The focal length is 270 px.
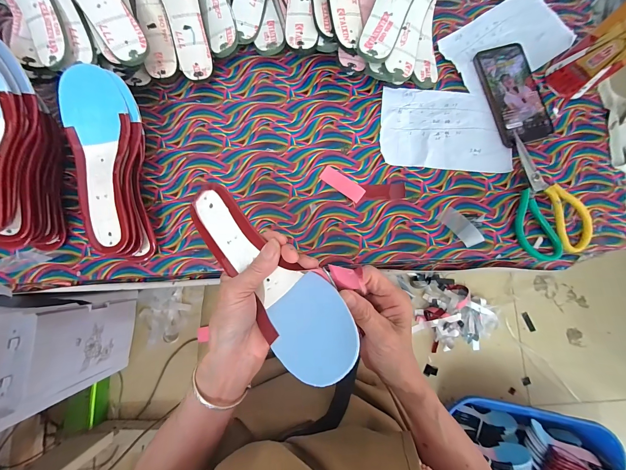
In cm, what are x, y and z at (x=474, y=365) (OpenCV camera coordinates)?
(62.5, 50.6, 104.8)

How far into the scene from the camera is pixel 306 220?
403 mm

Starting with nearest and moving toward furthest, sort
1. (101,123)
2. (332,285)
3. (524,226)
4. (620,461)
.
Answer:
1. (332,285)
2. (101,123)
3. (524,226)
4. (620,461)

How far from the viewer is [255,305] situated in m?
0.262

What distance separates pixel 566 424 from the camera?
3.010 ft

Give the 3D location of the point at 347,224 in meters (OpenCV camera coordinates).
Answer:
(0.052, -0.015, 0.402)

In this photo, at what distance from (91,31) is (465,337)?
1305mm

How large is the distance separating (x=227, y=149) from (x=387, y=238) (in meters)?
0.279

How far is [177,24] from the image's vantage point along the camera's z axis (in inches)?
15.72

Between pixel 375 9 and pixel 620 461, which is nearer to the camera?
pixel 375 9

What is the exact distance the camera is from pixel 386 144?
1.375 feet

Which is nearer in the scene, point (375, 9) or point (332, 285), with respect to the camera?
point (332, 285)

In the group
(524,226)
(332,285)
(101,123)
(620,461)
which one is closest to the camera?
(332,285)

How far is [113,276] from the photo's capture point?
39.0 centimetres

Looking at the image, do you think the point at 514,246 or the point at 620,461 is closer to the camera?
the point at 514,246

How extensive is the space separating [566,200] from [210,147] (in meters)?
0.539

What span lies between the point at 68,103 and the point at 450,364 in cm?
128.0

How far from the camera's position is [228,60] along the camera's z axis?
43.7 cm

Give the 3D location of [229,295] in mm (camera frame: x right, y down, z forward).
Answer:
(-75, 54, 243)

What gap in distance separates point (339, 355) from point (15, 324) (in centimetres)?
84.2

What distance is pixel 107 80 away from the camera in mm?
344

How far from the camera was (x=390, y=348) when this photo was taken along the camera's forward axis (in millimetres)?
247

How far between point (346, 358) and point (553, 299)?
1.315m
